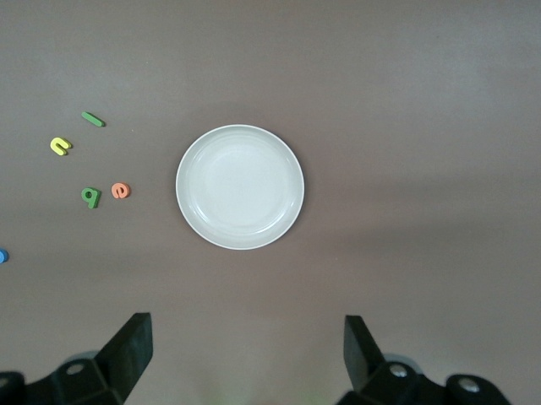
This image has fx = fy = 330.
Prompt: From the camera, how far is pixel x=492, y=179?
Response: It's about 52.9 cm away.

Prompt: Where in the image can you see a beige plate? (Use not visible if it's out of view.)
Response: x=240, y=186

